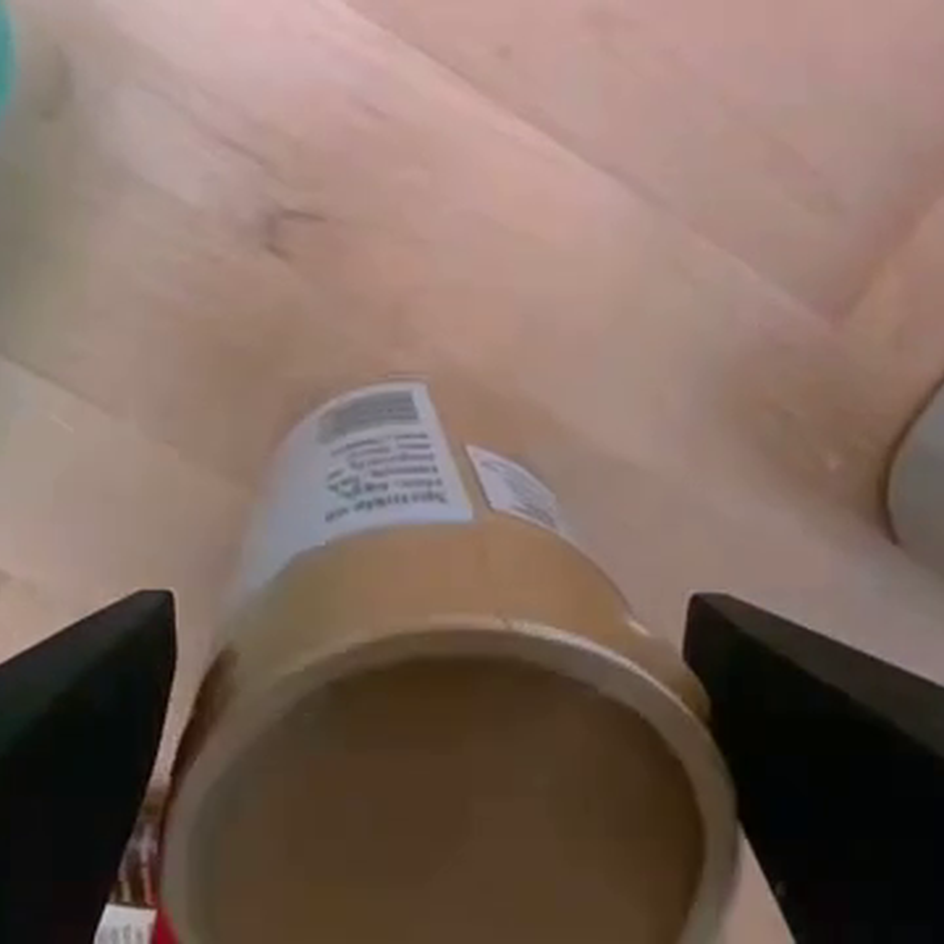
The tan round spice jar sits 25 millimeters from the gripper's fingertips.
